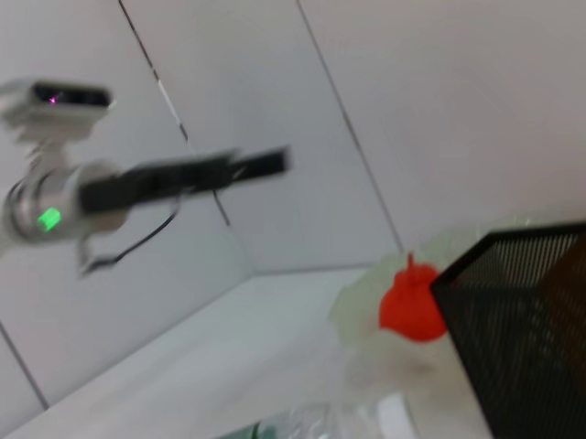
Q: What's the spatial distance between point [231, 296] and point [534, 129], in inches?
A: It comes to 24 in.
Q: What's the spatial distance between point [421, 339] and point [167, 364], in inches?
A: It comes to 18 in.
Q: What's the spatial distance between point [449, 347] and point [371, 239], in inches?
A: It comes to 13 in.
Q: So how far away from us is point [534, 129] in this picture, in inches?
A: I'd say 21 in.
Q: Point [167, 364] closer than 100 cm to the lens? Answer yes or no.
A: Yes
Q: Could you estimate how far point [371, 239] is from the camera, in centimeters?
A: Roughly 79 cm from the viewpoint.
